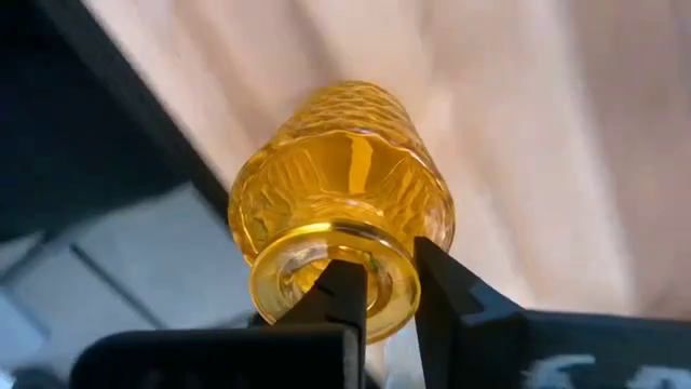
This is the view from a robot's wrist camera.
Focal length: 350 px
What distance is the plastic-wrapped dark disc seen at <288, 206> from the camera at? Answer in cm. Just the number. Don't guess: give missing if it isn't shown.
missing
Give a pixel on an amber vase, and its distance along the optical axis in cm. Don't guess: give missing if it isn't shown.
<343, 205>, 9.5 centimeters
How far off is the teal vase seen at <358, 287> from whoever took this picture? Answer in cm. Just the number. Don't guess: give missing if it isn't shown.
missing
